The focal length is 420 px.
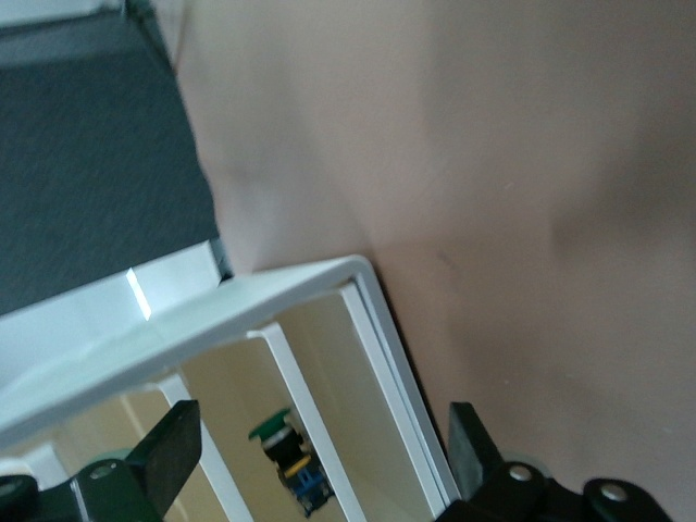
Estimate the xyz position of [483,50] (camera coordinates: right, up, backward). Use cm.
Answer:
(5.5, 9.0, -17.6)

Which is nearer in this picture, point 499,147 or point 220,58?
point 499,147

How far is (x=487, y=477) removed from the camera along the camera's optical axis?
10.8 centimetres

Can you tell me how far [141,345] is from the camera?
0.960ft

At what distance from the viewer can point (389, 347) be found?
318mm

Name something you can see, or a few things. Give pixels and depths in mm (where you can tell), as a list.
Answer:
- green button (285, 455): 329 mm
- cream drawer (326, 424)

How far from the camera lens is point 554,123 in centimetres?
16.3

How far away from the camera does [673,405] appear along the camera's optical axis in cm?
16.6

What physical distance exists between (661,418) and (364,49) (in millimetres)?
230

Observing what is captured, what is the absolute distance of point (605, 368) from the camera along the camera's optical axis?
0.607 feet

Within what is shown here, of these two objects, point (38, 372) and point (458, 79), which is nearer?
point (458, 79)

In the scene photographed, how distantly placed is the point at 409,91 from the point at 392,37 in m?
0.028

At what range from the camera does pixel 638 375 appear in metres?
0.173

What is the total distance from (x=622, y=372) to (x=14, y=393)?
1.311 ft

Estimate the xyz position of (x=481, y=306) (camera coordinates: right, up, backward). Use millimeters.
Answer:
(73, -23, -238)

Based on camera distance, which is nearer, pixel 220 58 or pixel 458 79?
pixel 458 79

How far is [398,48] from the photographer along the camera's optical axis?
0.707 feet

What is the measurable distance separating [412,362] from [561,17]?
24.5cm
